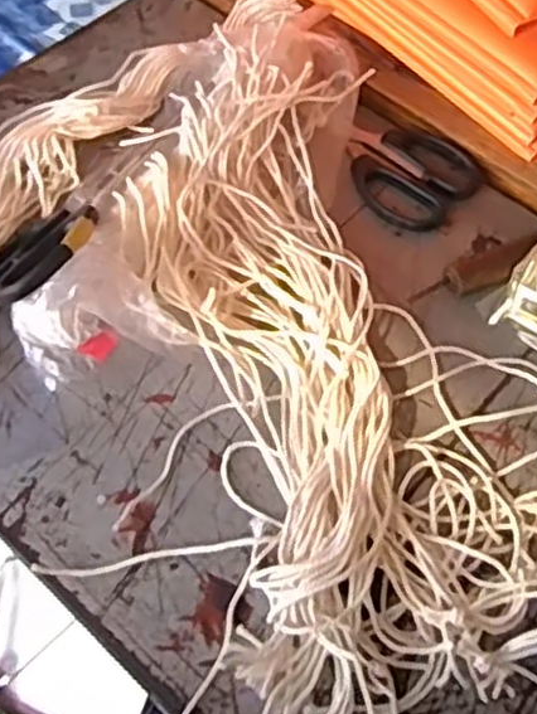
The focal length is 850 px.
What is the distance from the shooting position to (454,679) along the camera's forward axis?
39.8cm

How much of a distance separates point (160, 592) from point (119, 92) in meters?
0.324

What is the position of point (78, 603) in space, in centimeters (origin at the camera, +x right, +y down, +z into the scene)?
(-8.7, 11.3, 41.8)

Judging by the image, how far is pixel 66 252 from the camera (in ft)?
1.465

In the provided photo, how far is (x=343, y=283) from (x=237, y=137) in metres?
0.109

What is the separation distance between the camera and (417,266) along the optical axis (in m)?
0.516

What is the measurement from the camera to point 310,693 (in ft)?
1.285

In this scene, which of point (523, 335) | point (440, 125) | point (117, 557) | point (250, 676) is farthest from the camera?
point (440, 125)

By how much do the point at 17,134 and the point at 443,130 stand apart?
0.276 metres

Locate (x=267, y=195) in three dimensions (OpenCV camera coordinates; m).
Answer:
(0.000, -0.100, 0.517)

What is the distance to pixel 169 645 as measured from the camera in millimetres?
408

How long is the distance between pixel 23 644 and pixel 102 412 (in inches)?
35.33

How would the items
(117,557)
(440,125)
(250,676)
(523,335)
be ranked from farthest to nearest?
(440,125) → (523,335) → (117,557) → (250,676)

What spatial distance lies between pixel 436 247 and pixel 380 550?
0.656 ft

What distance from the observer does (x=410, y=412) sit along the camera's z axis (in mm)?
463

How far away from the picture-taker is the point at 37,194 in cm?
51.5

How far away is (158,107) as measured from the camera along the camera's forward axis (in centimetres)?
56.4

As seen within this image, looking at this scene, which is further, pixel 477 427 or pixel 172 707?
pixel 477 427

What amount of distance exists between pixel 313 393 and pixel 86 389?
0.399ft

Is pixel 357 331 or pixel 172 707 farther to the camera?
pixel 357 331

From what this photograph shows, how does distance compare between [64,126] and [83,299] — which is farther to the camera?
[64,126]

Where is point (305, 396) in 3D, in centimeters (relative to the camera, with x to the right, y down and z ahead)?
(2.0, 1.9, 44.8)

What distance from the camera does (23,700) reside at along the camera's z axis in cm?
121.3
